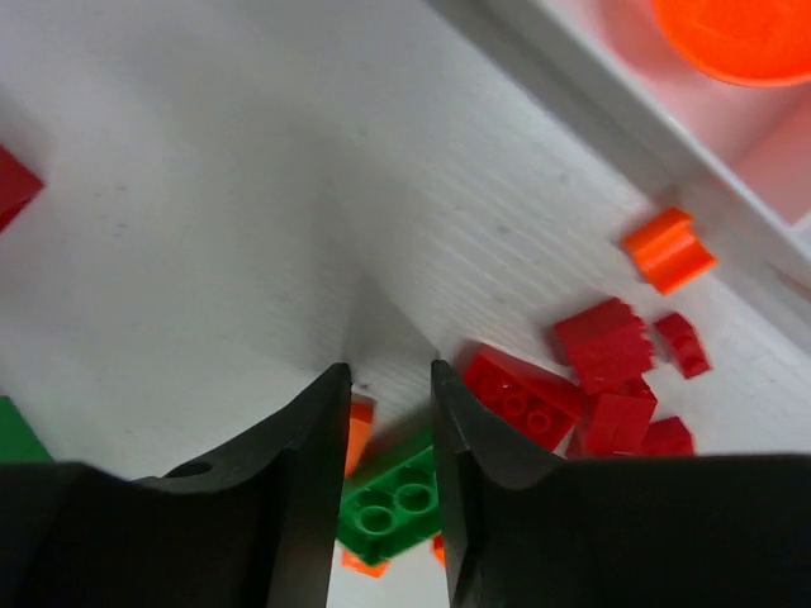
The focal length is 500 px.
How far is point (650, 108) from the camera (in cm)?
11.5
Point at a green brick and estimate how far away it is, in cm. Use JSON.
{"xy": [389, 499], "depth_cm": 16.5}
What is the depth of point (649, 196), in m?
0.128
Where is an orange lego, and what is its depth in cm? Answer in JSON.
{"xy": [665, 250], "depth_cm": 13.0}
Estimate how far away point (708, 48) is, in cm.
9.7
